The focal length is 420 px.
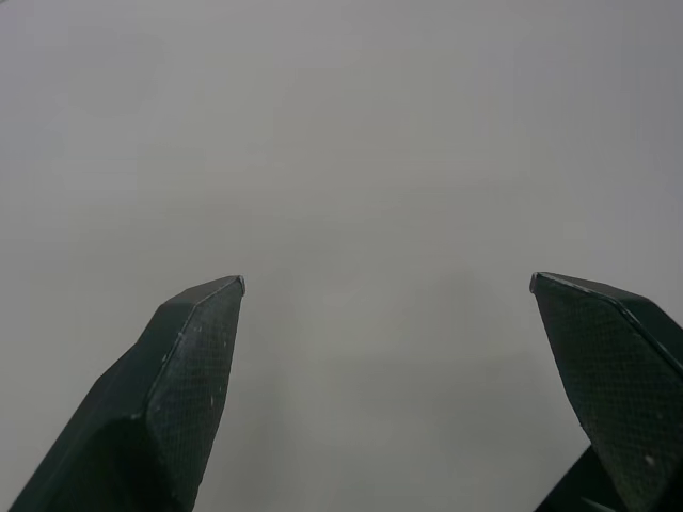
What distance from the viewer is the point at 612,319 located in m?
0.071

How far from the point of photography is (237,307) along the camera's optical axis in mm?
96

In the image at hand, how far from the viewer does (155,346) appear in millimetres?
63

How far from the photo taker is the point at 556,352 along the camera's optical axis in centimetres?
9.0

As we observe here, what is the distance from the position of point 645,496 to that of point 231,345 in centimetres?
7.8

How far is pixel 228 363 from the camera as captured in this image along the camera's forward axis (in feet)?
0.291

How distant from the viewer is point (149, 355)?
6.2 cm

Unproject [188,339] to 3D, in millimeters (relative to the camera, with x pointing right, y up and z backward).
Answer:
(-25, -13, -68)

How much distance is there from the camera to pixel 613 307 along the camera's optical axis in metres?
0.071

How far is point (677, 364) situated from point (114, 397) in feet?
0.259

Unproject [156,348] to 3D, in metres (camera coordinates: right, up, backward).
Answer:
(-0.028, -0.014, -0.063)

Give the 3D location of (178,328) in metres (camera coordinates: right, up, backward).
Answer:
(-0.026, -0.011, -0.067)

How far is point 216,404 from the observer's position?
7.8 cm

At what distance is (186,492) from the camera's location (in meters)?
0.064
